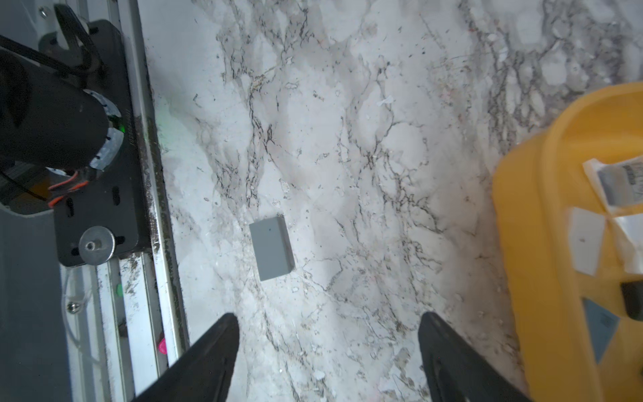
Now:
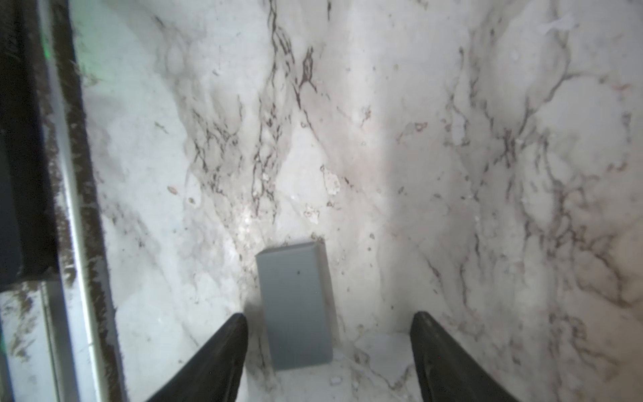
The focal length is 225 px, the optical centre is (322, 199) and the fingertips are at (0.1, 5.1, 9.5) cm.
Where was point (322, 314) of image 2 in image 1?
[283, 251]
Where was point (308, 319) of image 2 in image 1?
[276, 253]
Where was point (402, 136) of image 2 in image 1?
[317, 160]
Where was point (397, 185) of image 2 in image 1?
[317, 184]
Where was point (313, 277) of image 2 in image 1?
[277, 231]
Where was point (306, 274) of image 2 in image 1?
[273, 230]
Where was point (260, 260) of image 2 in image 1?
[251, 227]
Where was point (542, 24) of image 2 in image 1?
[378, 101]
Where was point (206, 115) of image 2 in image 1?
[222, 161]
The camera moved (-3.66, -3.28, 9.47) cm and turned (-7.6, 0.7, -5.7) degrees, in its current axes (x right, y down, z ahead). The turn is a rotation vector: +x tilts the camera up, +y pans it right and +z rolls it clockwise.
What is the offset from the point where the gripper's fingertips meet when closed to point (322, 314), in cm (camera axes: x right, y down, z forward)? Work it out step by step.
In image 1: (283, 251)
Lens distortion: small
Corrected for the turn = (283, 251) rotated by (7.6, -0.7, 5.7) degrees = (278, 216)
Parallax in y = 216 − 314 = -98 px
Pixels from centre = 216 − 199 = 17 px
Depth = (focal length × move down − pixels from centre × move ahead) ÷ parallax = (225 × (-3.28) − 17 × 9.47) ÷ (-98) = (-738 − 160.99) ÷ (-98) = -898.99 ÷ (-98) = 9.2 cm
Right of the camera ≈ 0.0 cm
Down from the camera ≈ 4.4 cm
Offset = (right, down, depth) − fingertips = (0.0, 4.4, 9.2) − (0.1, 5.1, 9.5) = (-0.1, -0.7, -0.3) cm
Between the fingers? yes
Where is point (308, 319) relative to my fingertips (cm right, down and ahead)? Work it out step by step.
In image 1: (276, 253)
Lens distortion: small
Corrected for the turn = (276, 253) rotated by (7.6, -0.7, 5.7) degrees = (271, 218)
Parallax in y = 218 − 319 = -101 px
Pixels from centre = 218 − 199 = 19 px
Depth = (focal length × move down − pixels from centre × move ahead) ÷ parallax = (225 × (-3.28) − 19 × 9.47) ÷ (-101) = (-738 − 179.93) ÷ (-101) = -917.93 ÷ (-101) = 9.1 cm
Right of the camera ≈ -0.6 cm
Down from the camera ≈ 4.5 cm
Offset = (right, down, depth) − fingertips = (-0.6, 4.5, 9.1) − (0.1, 5.1, 9.5) = (-0.7, -0.6, -0.4) cm
Between the fingers? yes
